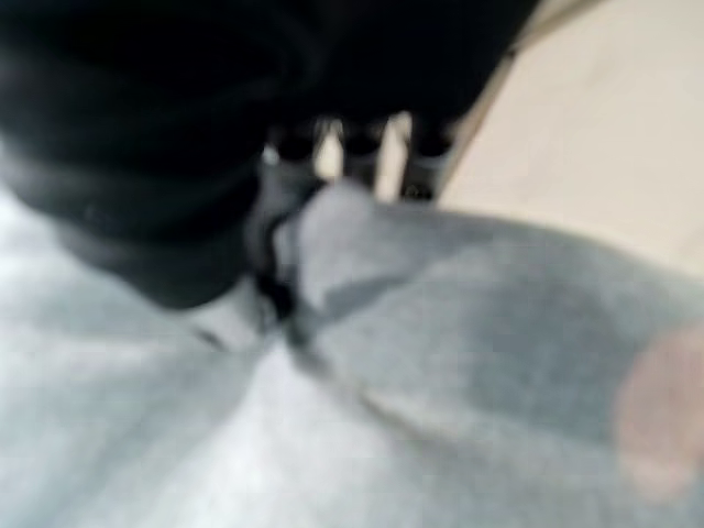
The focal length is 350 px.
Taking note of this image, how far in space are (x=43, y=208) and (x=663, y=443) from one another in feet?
0.465

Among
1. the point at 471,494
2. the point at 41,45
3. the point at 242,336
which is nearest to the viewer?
the point at 41,45

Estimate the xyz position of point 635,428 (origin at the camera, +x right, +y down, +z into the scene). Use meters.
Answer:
(0.076, 0.037, 0.087)

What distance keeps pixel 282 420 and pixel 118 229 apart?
6.6 centimetres

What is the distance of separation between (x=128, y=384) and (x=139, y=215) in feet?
0.253

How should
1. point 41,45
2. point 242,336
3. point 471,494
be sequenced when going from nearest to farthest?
point 41,45 → point 471,494 → point 242,336

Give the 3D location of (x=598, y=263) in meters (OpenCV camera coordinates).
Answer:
(0.075, -0.005, 0.100)

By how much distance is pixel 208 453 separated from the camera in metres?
0.105

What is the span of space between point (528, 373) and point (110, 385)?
12.4 centimetres

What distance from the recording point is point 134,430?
10.9 cm

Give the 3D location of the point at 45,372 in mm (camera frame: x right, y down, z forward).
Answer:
(-92, 29, 111)

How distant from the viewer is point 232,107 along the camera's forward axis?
5.3cm

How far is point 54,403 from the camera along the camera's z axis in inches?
4.22

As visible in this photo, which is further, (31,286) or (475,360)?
(31,286)

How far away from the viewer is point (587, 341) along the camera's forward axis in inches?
3.58

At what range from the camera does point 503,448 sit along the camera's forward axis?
8.6cm

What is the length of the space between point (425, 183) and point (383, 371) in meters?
0.066

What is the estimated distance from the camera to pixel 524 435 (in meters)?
0.085

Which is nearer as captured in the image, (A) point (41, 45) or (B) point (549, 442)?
(A) point (41, 45)

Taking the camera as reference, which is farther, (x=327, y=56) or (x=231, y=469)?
(x=231, y=469)

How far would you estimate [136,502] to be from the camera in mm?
100

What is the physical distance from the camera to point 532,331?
0.092 m

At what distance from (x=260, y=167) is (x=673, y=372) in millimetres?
115
